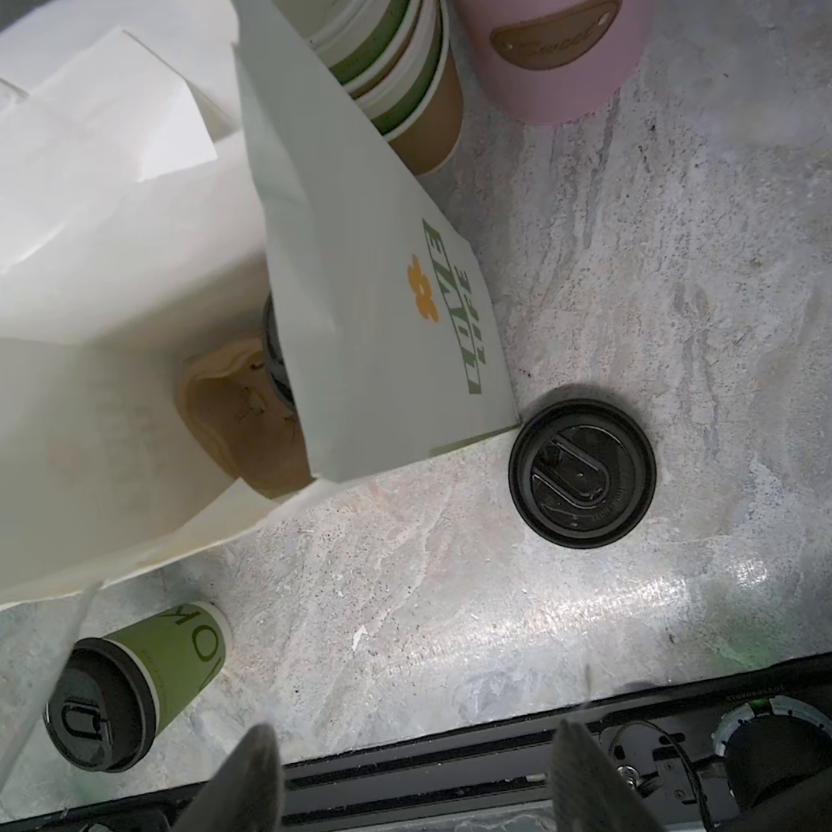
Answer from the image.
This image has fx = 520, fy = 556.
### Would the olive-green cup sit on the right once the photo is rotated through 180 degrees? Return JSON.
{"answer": "yes"}

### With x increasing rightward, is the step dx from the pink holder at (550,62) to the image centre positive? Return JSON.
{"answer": "no"}

